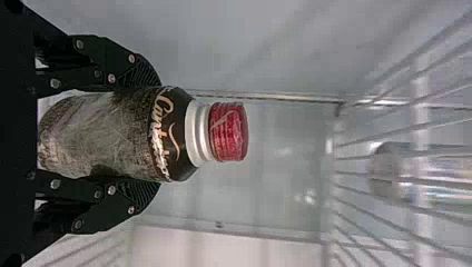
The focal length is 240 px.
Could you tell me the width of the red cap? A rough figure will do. about 2 cm
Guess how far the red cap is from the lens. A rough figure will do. about 12 cm
